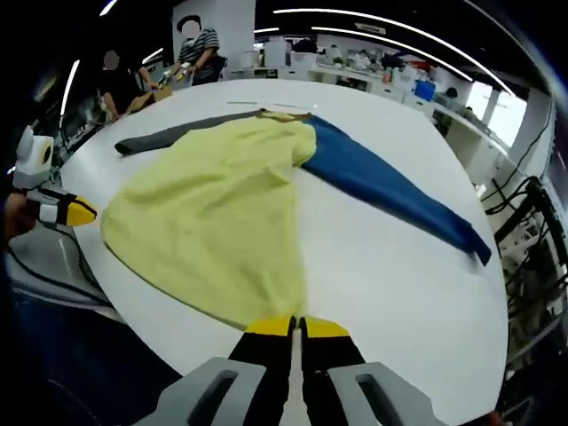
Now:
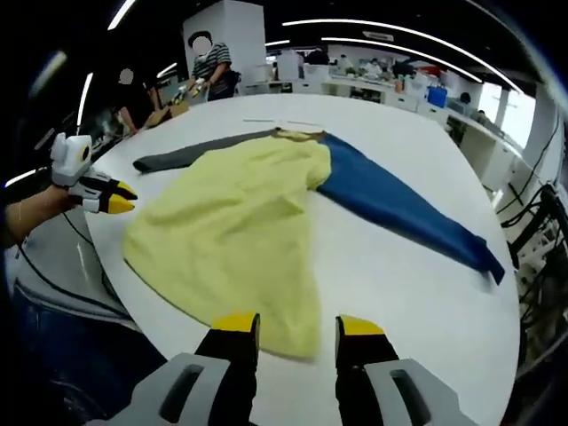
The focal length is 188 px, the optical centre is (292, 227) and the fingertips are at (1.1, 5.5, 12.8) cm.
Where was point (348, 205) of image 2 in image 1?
[334, 182]
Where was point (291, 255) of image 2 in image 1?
[276, 227]
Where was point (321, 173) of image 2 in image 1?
[306, 150]
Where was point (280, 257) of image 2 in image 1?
[265, 230]
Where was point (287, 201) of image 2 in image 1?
[273, 175]
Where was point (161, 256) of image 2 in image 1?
[141, 234]
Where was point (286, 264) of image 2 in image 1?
[270, 237]
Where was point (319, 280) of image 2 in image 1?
[305, 254]
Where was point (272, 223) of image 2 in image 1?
[256, 197]
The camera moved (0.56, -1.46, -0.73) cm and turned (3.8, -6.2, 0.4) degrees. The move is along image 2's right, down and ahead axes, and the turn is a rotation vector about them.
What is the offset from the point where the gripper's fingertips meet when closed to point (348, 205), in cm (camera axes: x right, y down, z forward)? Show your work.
Match in image 1: (334, 182)
Lens distortion: small
With the camera's turn undone = (334, 182) rotated by (-3.8, 6.2, -0.4) degrees = (355, 193)
Parallax in y = 193 − 205 = -12 px
Pixels from centre = 193 − 227 = -34 px
Depth = (focal length × move down − pixels from centre × move ahead) ÷ parallax = (188 × (-1.46) − (-34) × (-0.73)) ÷ (-12) = (-274.48 − 24.82) ÷ (-12) = -299.3 ÷ (-12) = 24.9 cm
Right of the camera ≈ 7.6 cm
Down from the camera ≈ -3.1 cm
Offset = (right, down, depth) − fingertips = (7.6, -3.1, 24.9) − (1.1, 5.5, 12.8) = (6.5, -8.6, 12.1) cm
Between the fingers? no
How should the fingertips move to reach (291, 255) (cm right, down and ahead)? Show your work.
Match in image 1: (276, 227)
Lens distortion: small
With the camera's turn undone = (276, 227) rotated by (-3.8, 6.2, -0.4) degrees = (296, 240)
Parallax in y = 240 − 255 = -15 px
Pixels from centre = 240 − 227 = 13 px
Depth = (focal length × move down − pixels from centre × move ahead) ÷ parallax = (188 × (-1.46) − 13 × (-0.73)) ÷ (-15) = (-274.48 − (-9.49)) ÷ (-15) = -264.99 ÷ (-15) = 17.7 cm
Right of the camera = (x − centre x) × depth ÷ focal length = (291 − 292) × 17.7 ÷ 188 = -0.1 cm
Down from the camera = (y − centre y) × depth ÷ focal length = (255 − 227) × 17.7 ÷ 188 = 2.6 cm
Offset = (right, down, depth) − fingertips = (-0.1, 2.6, 17.7) − (1.1, 5.5, 12.8) = (-1.2, -2.9, 4.9) cm
Between the fingers? no
